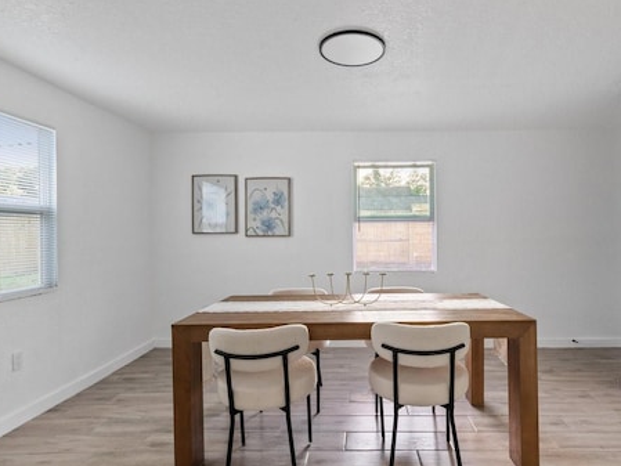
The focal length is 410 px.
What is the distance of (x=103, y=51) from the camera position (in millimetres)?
2806

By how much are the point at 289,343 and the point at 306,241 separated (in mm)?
2776

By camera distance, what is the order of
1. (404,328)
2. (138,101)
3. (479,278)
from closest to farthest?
(404,328) → (138,101) → (479,278)

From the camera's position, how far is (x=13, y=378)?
3.10 m

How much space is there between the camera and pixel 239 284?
4960mm

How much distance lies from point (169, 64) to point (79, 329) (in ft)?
7.82

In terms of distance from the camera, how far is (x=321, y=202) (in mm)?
4813

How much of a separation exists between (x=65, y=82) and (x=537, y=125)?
4.46 m

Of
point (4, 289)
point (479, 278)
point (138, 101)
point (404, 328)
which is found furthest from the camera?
point (479, 278)

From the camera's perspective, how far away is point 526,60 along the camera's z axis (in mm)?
2693

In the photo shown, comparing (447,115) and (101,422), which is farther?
(447,115)

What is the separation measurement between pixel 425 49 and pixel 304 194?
8.21 ft

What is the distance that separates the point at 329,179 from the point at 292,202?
20.2 inches

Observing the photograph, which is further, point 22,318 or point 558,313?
point 558,313

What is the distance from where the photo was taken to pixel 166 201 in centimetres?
504

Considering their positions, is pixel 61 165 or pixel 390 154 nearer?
pixel 61 165

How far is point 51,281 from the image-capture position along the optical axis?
3.51 metres

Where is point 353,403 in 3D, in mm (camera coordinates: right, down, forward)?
(347, 1329, 3202)

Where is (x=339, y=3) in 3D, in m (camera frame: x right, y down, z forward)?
(0.16, -1.17, 2.11)

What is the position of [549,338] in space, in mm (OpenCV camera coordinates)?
(2763, 1212, 4468)

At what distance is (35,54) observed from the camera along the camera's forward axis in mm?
2916

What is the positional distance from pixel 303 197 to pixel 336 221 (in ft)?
1.58

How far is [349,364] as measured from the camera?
13.7 feet
